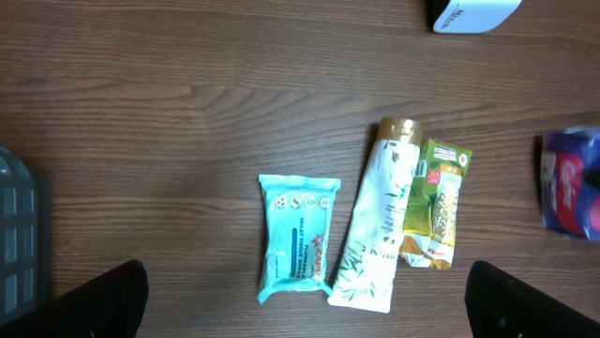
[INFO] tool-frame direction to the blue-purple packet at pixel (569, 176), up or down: Down
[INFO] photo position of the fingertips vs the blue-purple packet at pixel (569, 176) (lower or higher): Lower
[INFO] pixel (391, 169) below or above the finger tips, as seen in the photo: Above
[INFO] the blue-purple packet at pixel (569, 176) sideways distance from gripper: Right: 12 inches
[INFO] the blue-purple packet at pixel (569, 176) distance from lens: 13 inches
